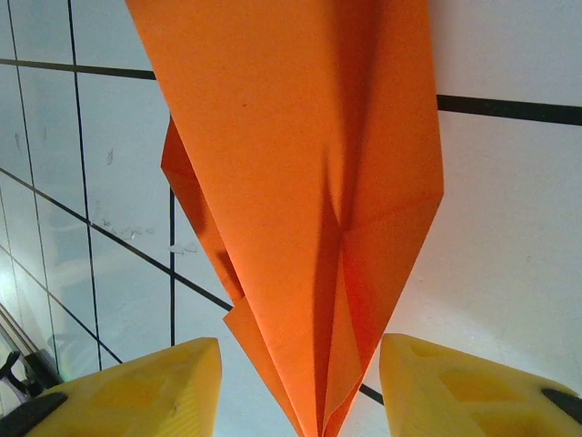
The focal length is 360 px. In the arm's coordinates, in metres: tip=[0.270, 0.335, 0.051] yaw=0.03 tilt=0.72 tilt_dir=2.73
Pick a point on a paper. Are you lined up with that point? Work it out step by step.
Paper: at (310, 182)
Going straight down, the gripper lands at: (354, 316)
Offset right in the image: about -0.007 m
Offset up in the image: about 0.044 m
Image right, in the arm's axes = (cos(yaw), sin(yaw)) = (cos(0.03), sin(0.03)) = (1.000, 0.030)
Image up, in the arm's axes = (-sin(yaw), cos(yaw)) = (-0.030, 1.000)
Move = offset right * image right + offset up * image up = -0.007 * (1.000, 0.030) + 0.044 * (-0.030, 1.000) = (-0.008, 0.044) m
Target = tip + move = (0.270, 0.335) + (-0.008, 0.044) = (0.262, 0.379) m
Length of the move = sqrt((-0.008)^2 + 0.044^2) = 0.045 m
Lined up (within 0.02 m)? 0.045 >= 0.02, so no
